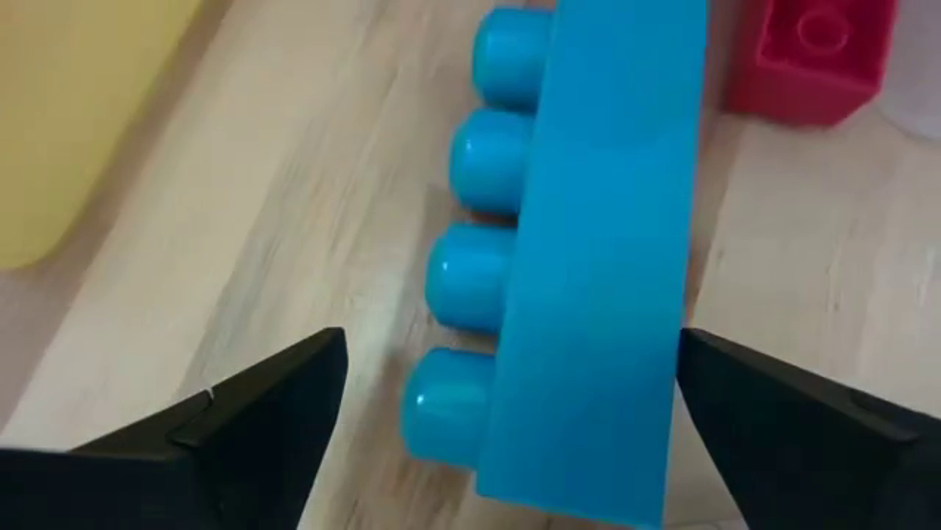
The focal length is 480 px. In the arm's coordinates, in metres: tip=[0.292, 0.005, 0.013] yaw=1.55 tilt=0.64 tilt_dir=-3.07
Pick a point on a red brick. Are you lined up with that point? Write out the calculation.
Red brick: pixel (812, 61)
Going straight down, the gripper lands at: (517, 352)
Gap right in the image ≈ 0.080 m
Gap up in the image ≈ 0.075 m
Image right, in the arm's axes = (cos(yaw), sin(yaw)) = (cos(1.55), sin(1.55)) = (0.021, 1.000)
Image up, in the arm's axes = (-sin(yaw), cos(yaw)) = (-1.000, 0.021)
Move = gap right * image right + gap up * image up = 0.080 * (0.021, 1.000) + 0.075 * (-1.000, 0.021) = (-0.073, 0.082) m
Goal = tip + move = (0.292, 0.005) + (-0.073, 0.082) = (0.219, 0.087) m
Length of the move = sqrt((-0.073)^2 + 0.082^2) = 0.110 m
Lined up (within 0.02 m)? 0.110 >= 0.02, so no
